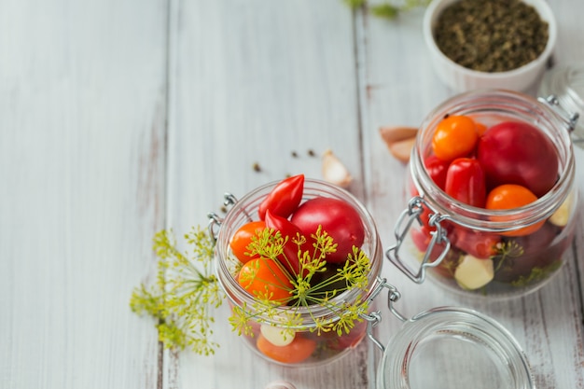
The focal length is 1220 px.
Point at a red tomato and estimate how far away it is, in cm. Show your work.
Location: (519, 157)
Endpoints: (480, 138), (557, 175)
Apparent span = sqrt((557 - 480)^2 + (175 - 138)^2) = 85 px
Physical span ≈ 5.2 cm
Distance from the camera = focal length * physical span / apparent span = 1220 * 5.2 / 85 = 74.6 cm
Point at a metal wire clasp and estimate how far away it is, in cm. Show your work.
Location: (403, 232)
Endpoints: (413, 281), (423, 198)
Apparent span = sqrt((423 - 413)^2 + (281 - 198)^2) = 84 px
Physical span ≈ 5.3 cm
Distance from the camera = focal length * physical span / apparent span = 1220 * 5.3 / 84 = 77.0 cm
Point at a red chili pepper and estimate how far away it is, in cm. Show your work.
Location: (466, 182)
Endpoints: (455, 159), (479, 207)
Apparent span = sqrt((479 - 455)^2 + (207 - 159)^2) = 54 px
Physical span ≈ 3.2 cm
Distance from the camera = focal length * physical span / apparent span = 1220 * 3.2 / 54 = 72.3 cm
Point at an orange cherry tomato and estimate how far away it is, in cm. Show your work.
Location: (513, 201)
Endpoints: (498, 186), (535, 230)
Apparent span = sqrt((535 - 498)^2 + (230 - 186)^2) = 57 px
Physical span ≈ 3.5 cm
Distance from the camera = focal length * physical span / apparent span = 1220 * 3.5 / 57 = 74.9 cm
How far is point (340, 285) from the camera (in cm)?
70.5
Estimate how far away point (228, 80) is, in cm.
88.1
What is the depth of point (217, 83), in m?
0.88
